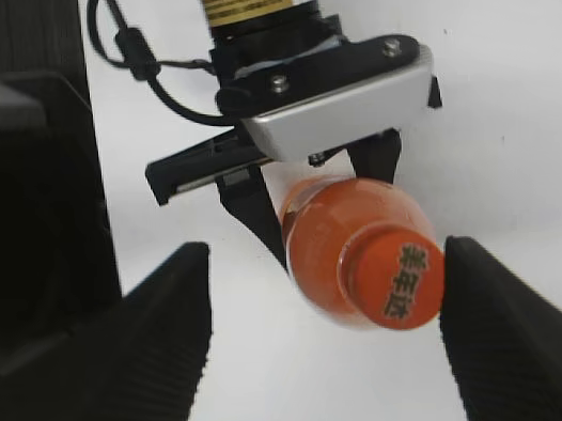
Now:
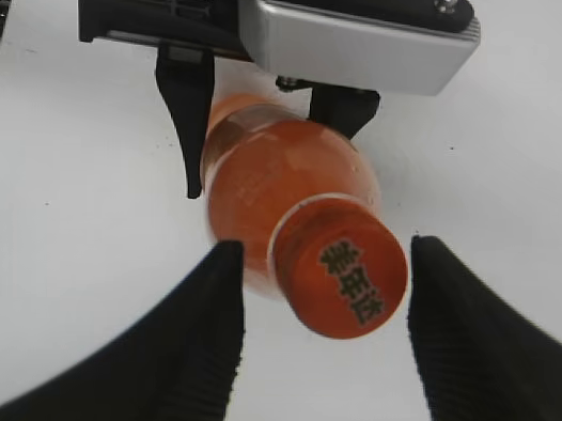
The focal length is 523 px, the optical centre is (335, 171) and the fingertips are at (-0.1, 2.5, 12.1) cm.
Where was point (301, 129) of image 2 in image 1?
[337, 189]
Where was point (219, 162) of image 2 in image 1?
[288, 243]
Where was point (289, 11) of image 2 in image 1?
[278, 114]
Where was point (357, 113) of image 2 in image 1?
[386, 153]
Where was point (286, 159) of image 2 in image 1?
[331, 217]
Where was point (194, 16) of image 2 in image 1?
[230, 146]
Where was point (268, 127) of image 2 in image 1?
[311, 199]
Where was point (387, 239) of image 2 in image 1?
[422, 244]
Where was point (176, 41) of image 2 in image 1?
[225, 170]
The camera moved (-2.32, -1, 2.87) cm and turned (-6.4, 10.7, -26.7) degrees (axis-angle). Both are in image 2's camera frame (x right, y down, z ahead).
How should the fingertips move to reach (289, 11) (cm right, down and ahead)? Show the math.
Match in image 1: (278, 114)
Lens distortion: small
Without the rotation = (278, 114) rotated by (6.4, -10.7, 26.7) degrees = (225, 9)
Disparity in x = 225 - 289 = -64 px
Pixels from centre = 225 - 335 = -110 px
Depth = (focal length * move right - pixels from centre * move ahead) / disparity = (523 * (-2.32) - (-110) * 2.87) / (-64) = (-1213.36 - (-315.7)) / (-64) = -897.66 / (-64) = 14.0 cm
Right of the camera = (x - centre x) * depth / focal length = (289 - 335) * 14.0 / 523 = -1.2 cm
Down from the camera = (y - centre y) * depth / focal length = (11 - 171) * 14.0 / 523 = -4.3 cm
Offset = (right, down, depth) - fingertips = (-1.2, -4.3, 14.0) - (-0.1, 2.5, 12.1) = (-1.1, -6.8, 1.9) cm
If I closed now, would that point be between the fingertips? no
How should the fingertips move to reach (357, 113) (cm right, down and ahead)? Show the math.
Match in image 1: (386, 153)
Lens distortion: small
Without the rotation = (386, 153) rotated by (6.4, -10.7, 26.7) degrees = (308, 99)
Disparity in x = 308 - 357 = -49 px
Pixels from centre = 308 - 335 = -27 px
Depth = (focal length * move right - pixels from centre * move ahead) / disparity = (523 * (-2.32) - (-27) * 2.87) / (-49) = (-1213.36 - (-77.49)) / (-49) = -1135.87 / (-49) = 23.2 cm
Right of the camera = (x - centre x) * depth / focal length = (357 - 335) * 23.2 / 523 = 1.0 cm
Down from the camera = (y - centre y) * depth / focal length = (113 - 171) * 23.2 / 523 = -2.6 cm
Offset = (right, down, depth) - fingertips = (1.0, -2.6, 23.2) - (-0.1, 2.5, 12.1) = (1.1, -5.1, 11.1) cm
If I closed now, would that point be between the fingertips? no
